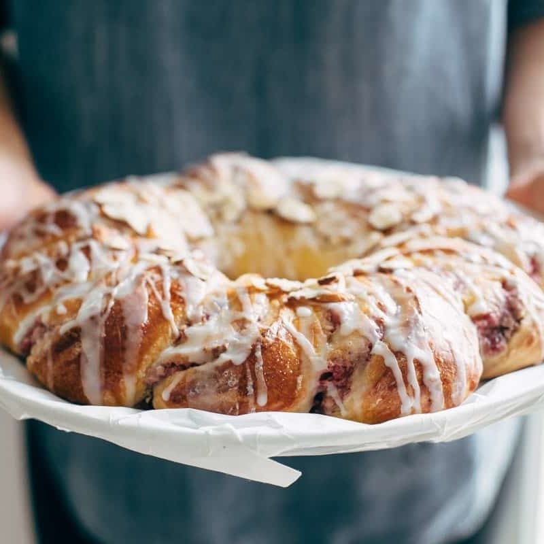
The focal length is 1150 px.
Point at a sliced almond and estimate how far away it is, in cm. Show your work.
Pixel: (295, 211)
Opposite edges: (277, 204), (315, 217)
Apparent span = √((315 - 277)² + (217 - 204)²) = 40 px
Physical span ≈ 2.0 cm
Depth = focal length × physical span / apparent span = 1150 × 2.0 / 40 = 57.5 cm
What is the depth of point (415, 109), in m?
0.71
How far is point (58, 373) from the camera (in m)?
0.48
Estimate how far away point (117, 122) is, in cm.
69.8
